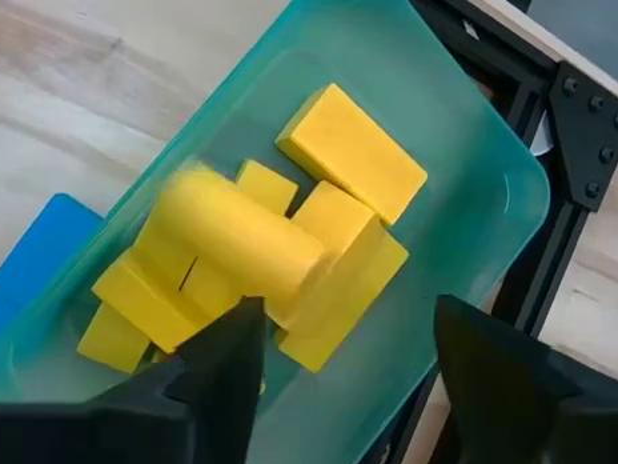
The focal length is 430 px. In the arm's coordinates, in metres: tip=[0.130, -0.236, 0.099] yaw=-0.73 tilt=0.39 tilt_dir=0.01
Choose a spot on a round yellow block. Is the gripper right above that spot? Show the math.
Round yellow block: at (233, 240)
Going straight down, the gripper lands at: (288, 275)
Gap right in the image ≈ -0.020 m
Gap up in the image ≈ 0.013 m
Image right, in the arm's axes = (cos(yaw), sin(yaw)) = (cos(-0.73), sin(-0.73)) = (0.745, -0.667)
Image up, in the arm's axes = (-sin(yaw), cos(yaw)) = (0.667, 0.745)
Move = gap right · image right + gap up · image up = -0.020 · (0.745, -0.667) + 0.013 · (0.667, 0.745) = (-0.006, 0.023) m
Target = tip + move = (0.130, -0.236) + (-0.006, 0.023) = (0.124, -0.213) m
Length of the move = √((-0.006)² + 0.023²) = 0.024 m
Lined up (within 0.02 m)? 0.024 ≥ 0.02, so no
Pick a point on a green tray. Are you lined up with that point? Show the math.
Green tray: at (500, 174)
Going straight down, the gripper lands at: (288, 275)
Gap right in the image ≈ 0.096 m
Gap up in the image ≈ 0.040 m
Image right, in the arm's axes = (cos(yaw), sin(yaw)) = (cos(-0.73), sin(-0.73)) = (0.745, -0.667)
Image up, in the arm's axes = (-sin(yaw), cos(yaw)) = (0.667, 0.745)
Move = gap right · image right + gap up · image up = 0.096 · (0.745, -0.667) + 0.040 · (0.667, 0.745) = (0.098, -0.034) m
Target = tip + move = (0.130, -0.236) + (0.098, -0.034) = (0.228, -0.270) m
Length of the move = √(0.098² + (-0.034)²) = 0.104 m
Lined up (within 0.02 m)? 0.104 ≥ 0.02, so no
